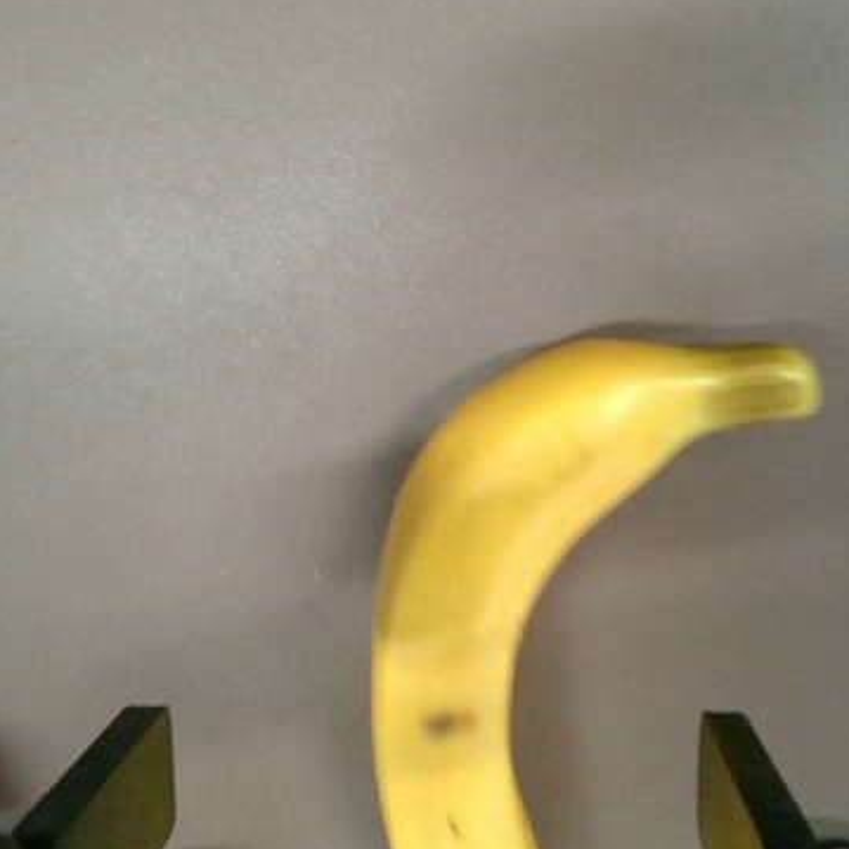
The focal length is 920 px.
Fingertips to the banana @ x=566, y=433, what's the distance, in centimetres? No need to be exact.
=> 7
